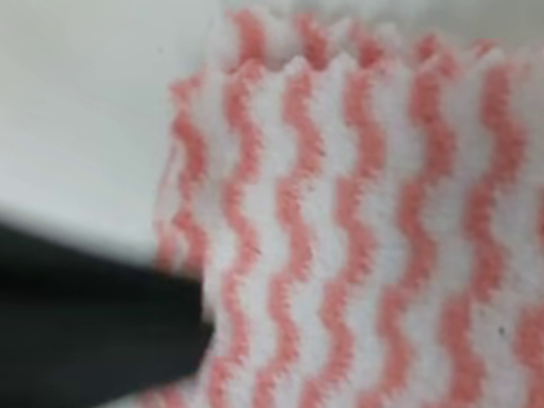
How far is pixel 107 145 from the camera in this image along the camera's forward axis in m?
0.250

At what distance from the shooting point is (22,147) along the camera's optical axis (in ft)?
0.870

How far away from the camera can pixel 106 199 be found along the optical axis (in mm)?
249

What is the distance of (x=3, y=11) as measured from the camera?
0.270 m

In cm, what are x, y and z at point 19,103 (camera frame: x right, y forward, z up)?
(-7.2, 26.6, 2.9)

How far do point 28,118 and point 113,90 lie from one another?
0.031 metres

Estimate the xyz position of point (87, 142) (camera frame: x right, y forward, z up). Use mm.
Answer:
(-50, 253, 17)

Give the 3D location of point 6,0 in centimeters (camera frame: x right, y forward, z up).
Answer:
(-7.6, 27.0, 5.8)

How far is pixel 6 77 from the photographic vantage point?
0.882 ft

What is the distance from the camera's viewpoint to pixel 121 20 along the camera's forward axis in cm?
24.9

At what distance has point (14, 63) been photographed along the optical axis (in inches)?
10.53

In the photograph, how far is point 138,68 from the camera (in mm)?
246

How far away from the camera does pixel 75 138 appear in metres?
0.255
